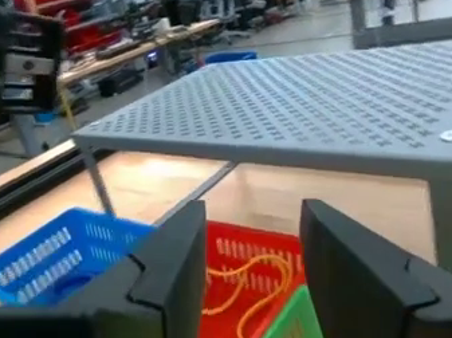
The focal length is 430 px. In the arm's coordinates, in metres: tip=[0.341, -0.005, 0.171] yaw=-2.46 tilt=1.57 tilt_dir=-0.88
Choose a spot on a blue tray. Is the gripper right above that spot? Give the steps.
Blue tray: at (48, 254)
Where the gripper would land: below the image
Error right in the image ≈ -0.218 m
Error up in the image ≈ 0.255 m
Image right, in the arm's axes = (cos(yaw), sin(yaw)) = (cos(-2.46), sin(-2.46)) = (-0.777, -0.630)
Image up, in the arm's axes = (-sin(yaw), cos(yaw)) = (0.630, -0.777)
Move = error right × image right + error up × image up = -0.218 × (-0.777, -0.630) + 0.255 × (0.630, -0.777) = (0.330, -0.061) m
Target = tip + move = (0.341, -0.005) + (0.330, -0.061) = (0.671, -0.066) m
Length of the move = √(0.330² + (-0.061)²) = 0.336 m
Lined up (within 0.02 m)? 0.336 ≥ 0.02, so no
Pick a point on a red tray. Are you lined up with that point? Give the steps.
Red tray: at (248, 262)
Where the gripper would land: below the image
Error right in the image ≈ -0.025 m
Error up in the image ≈ 0.180 m
Image right, in the arm's axes = (cos(yaw), sin(yaw)) = (cos(-2.46), sin(-2.46)) = (-0.777, -0.630)
Image up, in the arm's axes = (-sin(yaw), cos(yaw)) = (0.630, -0.777)
Move = error right × image right + error up × image up = -0.025 × (-0.777, -0.630) + 0.180 × (0.630, -0.777) = (0.133, -0.124) m
Target = tip + move = (0.341, -0.005) + (0.133, -0.124) = (0.474, -0.129) m
Length of the move = √(0.133² + (-0.124)²) = 0.182 m
Lined up (within 0.02 m)? 0.182 ≥ 0.02, so no
